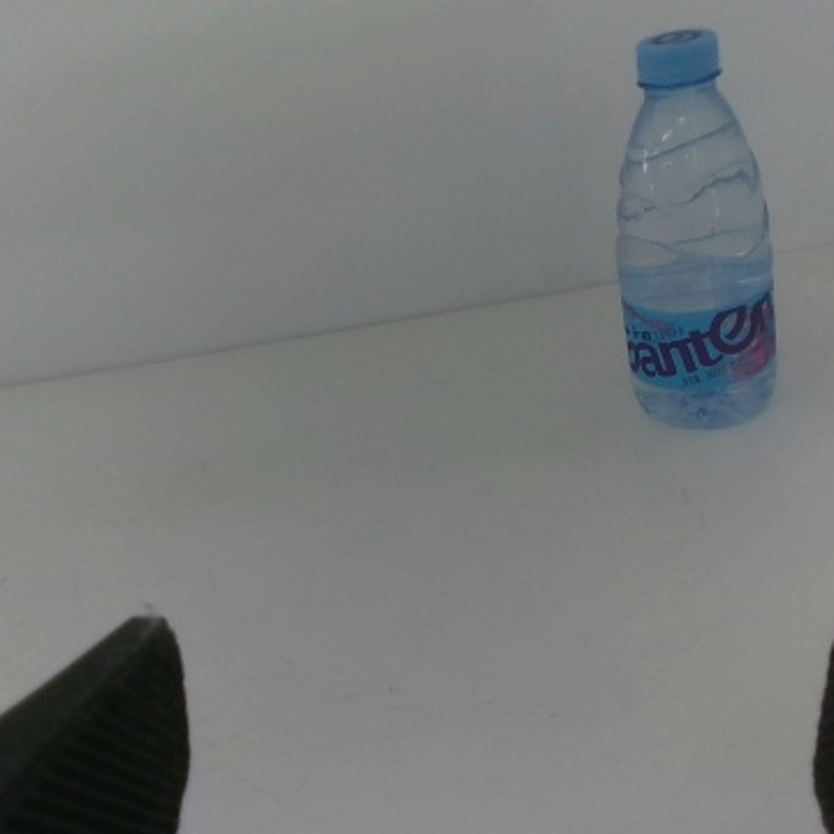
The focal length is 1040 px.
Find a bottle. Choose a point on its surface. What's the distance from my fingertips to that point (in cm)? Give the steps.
Where the fingertips would meet: at (496, 705), depth ≈ 11.9 cm
Bottle: at (691, 207), depth ≈ 42.5 cm
Forward = object depth - fingertip depth = 42.5 - 11.9 = 30.6 cm
Right of the fingertips ≈ 9.8 cm
Down from the fingertips ≈ -11.9 cm
Total distance = sqrt(forward^2 + right^2 + down^2) = sqrt(30.6^2 + 9.8^2 + (-11.9)^2) = 34.3 cm
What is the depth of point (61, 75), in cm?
56.6
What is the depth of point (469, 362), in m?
0.574
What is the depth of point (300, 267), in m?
0.620
